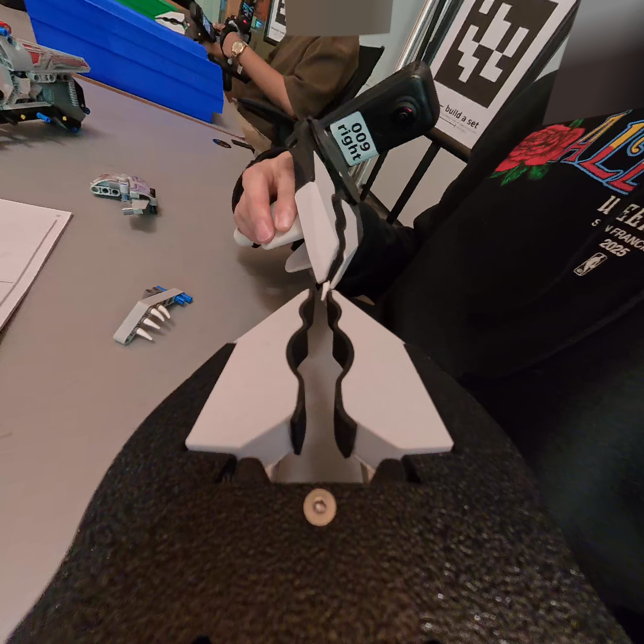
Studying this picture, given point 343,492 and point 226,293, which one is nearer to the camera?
point 343,492

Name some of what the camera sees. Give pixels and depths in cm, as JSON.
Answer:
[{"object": "booklet", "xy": [24, 251], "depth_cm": 19.8}, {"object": "small grey sub-assembly", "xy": [125, 191], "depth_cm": 26.8}, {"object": "large grey model", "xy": [38, 90], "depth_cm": 28.9}, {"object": "blue bin", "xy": [132, 52], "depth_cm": 47.0}]

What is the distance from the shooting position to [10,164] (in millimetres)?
254

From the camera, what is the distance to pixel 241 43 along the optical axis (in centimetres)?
89.3

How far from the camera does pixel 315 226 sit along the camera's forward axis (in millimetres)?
159

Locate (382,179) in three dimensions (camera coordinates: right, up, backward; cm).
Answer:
(77.4, 183.5, -347.4)

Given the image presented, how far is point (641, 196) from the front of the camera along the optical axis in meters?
0.16

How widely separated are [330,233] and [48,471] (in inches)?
7.26

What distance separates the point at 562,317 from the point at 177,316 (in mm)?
273

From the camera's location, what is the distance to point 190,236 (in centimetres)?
29.2

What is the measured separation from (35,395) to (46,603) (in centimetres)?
15.0

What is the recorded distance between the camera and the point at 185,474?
0.06m

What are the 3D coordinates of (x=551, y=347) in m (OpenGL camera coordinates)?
(0.145, -0.016, -0.170)

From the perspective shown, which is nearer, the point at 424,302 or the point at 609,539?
the point at 609,539

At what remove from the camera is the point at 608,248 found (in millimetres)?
168

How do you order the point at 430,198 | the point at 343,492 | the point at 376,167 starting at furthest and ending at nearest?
1. the point at 430,198
2. the point at 376,167
3. the point at 343,492

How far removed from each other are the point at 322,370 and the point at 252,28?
7.168 ft

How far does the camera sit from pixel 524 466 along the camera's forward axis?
0.198 ft
